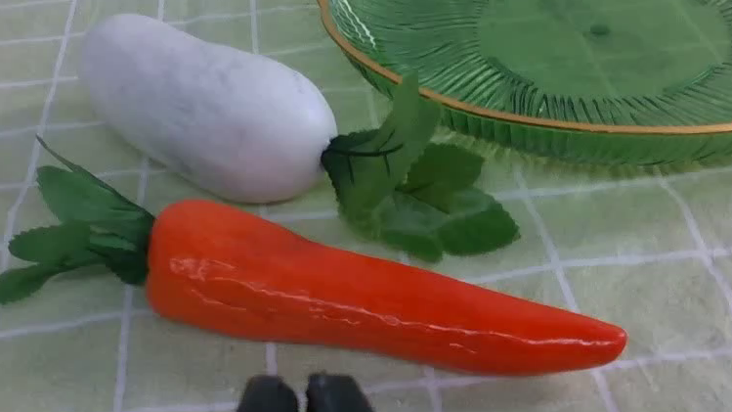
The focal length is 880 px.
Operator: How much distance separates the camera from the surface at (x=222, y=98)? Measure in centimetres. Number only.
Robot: 29.7
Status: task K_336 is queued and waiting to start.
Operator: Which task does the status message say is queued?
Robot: Task K_336
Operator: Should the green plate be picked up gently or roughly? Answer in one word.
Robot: Gently
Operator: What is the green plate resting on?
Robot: A pale green checked surface
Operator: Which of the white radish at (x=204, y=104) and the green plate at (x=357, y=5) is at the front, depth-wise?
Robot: white radish
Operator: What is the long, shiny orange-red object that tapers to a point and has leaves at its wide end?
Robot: It looks like a carrot.
